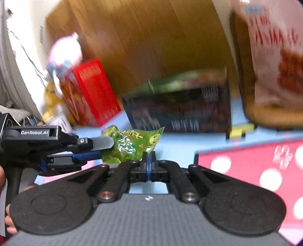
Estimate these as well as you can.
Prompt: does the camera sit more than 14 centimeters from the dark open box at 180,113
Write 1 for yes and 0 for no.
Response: 1

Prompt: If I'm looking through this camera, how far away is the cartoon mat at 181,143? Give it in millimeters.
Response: 222 millimeters

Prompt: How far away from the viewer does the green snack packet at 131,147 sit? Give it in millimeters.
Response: 150 millimeters

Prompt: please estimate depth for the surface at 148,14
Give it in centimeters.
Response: 27.2 centimeters

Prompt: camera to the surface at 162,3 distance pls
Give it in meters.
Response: 0.241 meters

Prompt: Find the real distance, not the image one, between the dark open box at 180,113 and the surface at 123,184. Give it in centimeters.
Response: 17.9 centimeters

